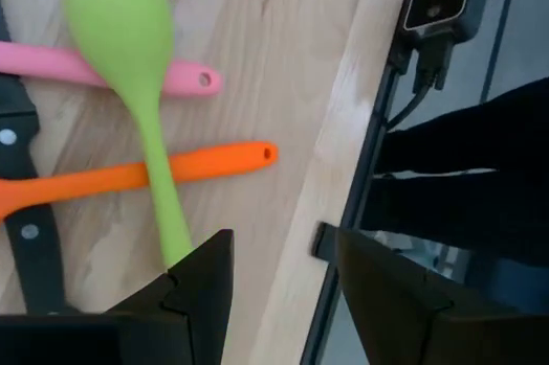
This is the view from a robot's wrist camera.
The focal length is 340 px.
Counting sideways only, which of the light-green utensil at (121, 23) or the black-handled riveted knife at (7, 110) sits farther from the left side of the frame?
The light-green utensil.
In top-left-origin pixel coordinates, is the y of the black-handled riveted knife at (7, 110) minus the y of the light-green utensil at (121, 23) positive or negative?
Positive.
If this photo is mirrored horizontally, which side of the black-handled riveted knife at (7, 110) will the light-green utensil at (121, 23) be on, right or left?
Left.
